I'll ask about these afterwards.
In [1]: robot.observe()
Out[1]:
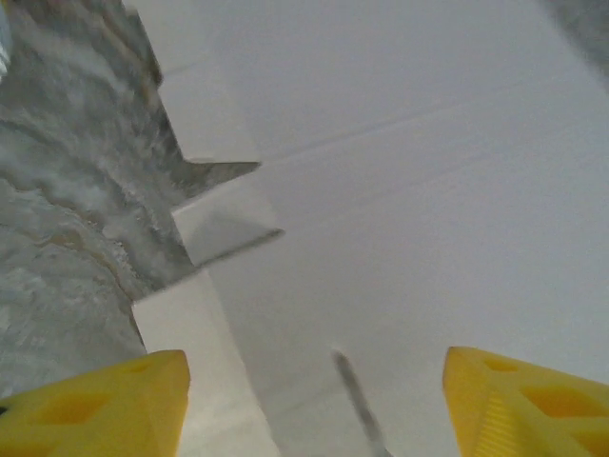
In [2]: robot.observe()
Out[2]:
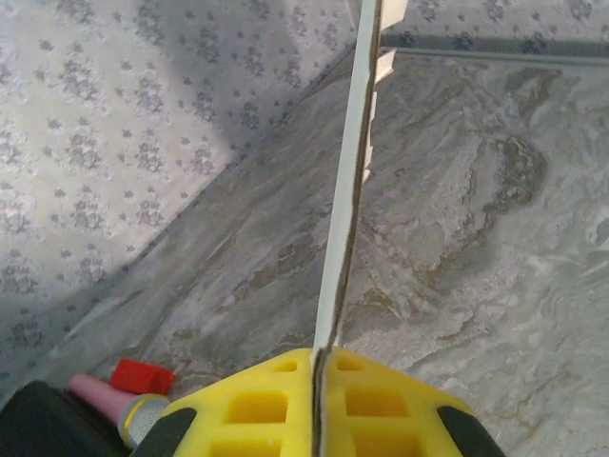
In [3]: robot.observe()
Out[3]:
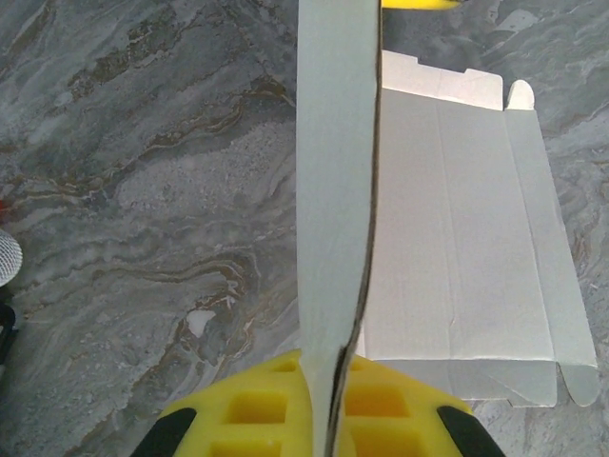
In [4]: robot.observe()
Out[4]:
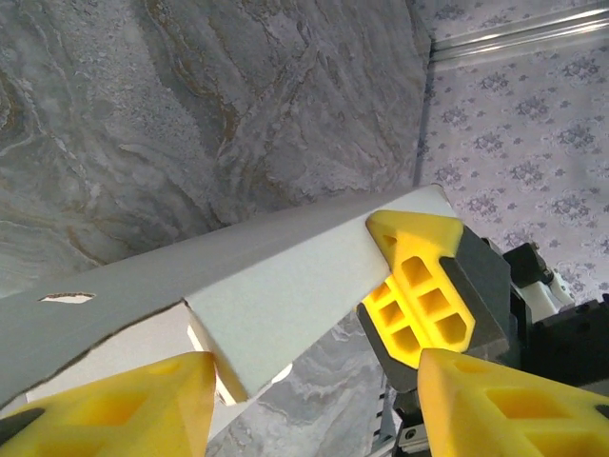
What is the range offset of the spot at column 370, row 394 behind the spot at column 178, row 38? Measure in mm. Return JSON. {"value_mm": 286}
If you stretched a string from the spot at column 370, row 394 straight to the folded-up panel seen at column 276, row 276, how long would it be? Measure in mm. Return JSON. {"value_mm": 513}
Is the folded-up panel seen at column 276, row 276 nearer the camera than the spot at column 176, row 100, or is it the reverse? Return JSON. {"value": "folded-up panel seen at column 276, row 276"}
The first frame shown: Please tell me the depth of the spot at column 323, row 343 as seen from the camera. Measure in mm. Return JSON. {"value_mm": 174}
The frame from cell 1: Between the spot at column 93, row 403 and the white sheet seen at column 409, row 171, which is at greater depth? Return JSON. {"value": "white sheet seen at column 409, row 171"}
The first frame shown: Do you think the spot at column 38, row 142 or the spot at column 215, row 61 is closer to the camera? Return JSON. {"value": "spot at column 38, row 142"}
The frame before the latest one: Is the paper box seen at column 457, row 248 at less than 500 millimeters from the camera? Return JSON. {"value": true}
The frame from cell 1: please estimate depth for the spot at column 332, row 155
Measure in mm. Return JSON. {"value_mm": 193}
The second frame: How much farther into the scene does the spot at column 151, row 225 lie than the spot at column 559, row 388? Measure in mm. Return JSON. {"value_mm": 299}
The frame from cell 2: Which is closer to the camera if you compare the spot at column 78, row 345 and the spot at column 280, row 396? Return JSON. {"value": "spot at column 280, row 396"}
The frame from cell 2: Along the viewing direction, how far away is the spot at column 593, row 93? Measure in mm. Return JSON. {"value_mm": 437}
